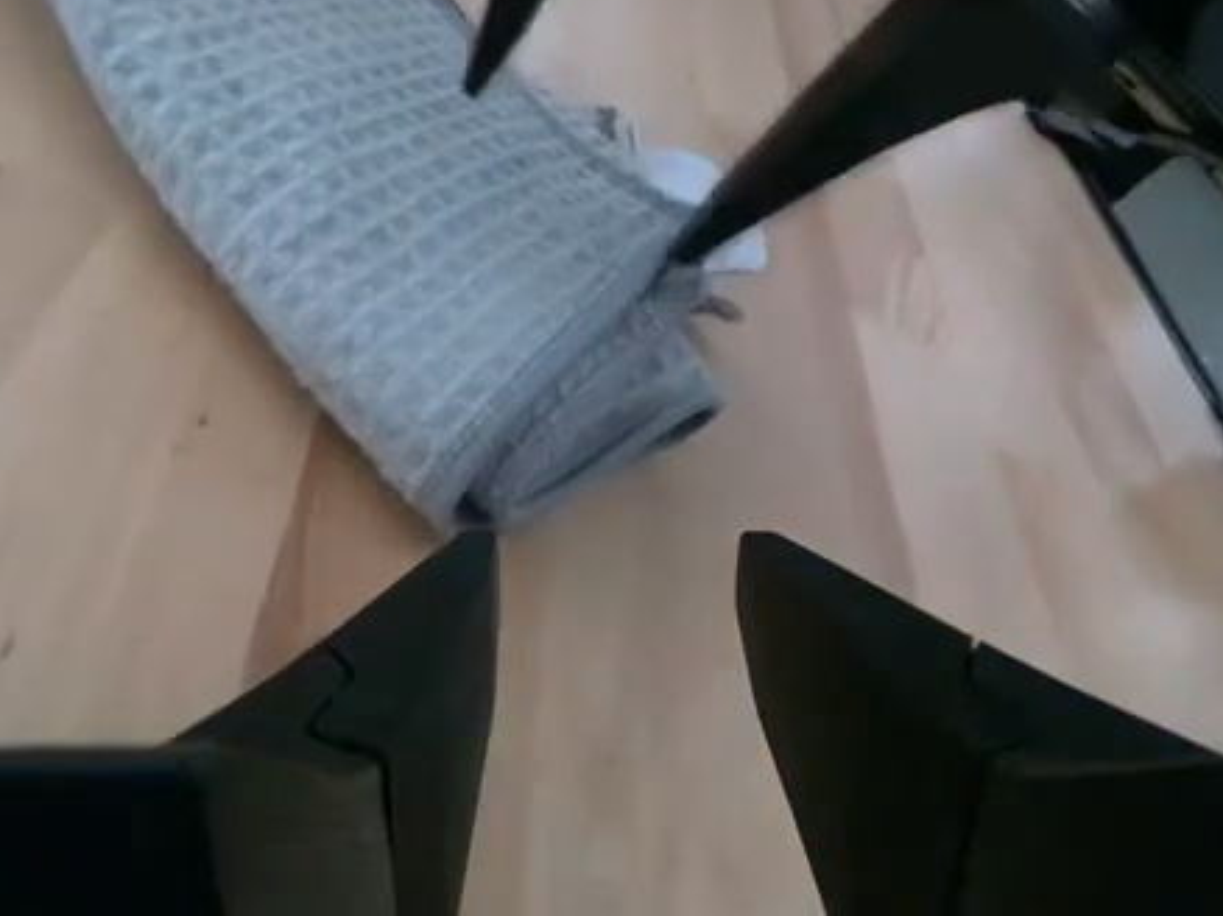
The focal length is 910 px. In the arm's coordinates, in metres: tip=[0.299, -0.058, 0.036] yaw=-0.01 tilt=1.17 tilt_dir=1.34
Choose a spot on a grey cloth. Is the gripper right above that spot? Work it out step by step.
Grey cloth: at (431, 241)
Spot straight below the gripper: (475, 725)
Error right in the image: about -0.025 m
Error up in the image: about 0.080 m
Image right, in the arm's axes = (cos(yaw), sin(yaw)) = (cos(-0.01), sin(-0.01)) = (1.000, -0.010)
Image up, in the arm's axes = (-sin(yaw), cos(yaw)) = (0.010, 1.000)
Move = error right * image right + error up * image up = -0.025 * (1.000, -0.010) + 0.080 * (0.010, 1.000) = (-0.024, 0.080) m
Target = tip + move = (0.299, -0.058) + (-0.024, 0.080) = (0.275, 0.022) m
Distance to move = sqrt((-0.024)^2 + 0.080^2) = 0.084 m
Lined up (within 0.02 m)? 0.084 >= 0.02, so no
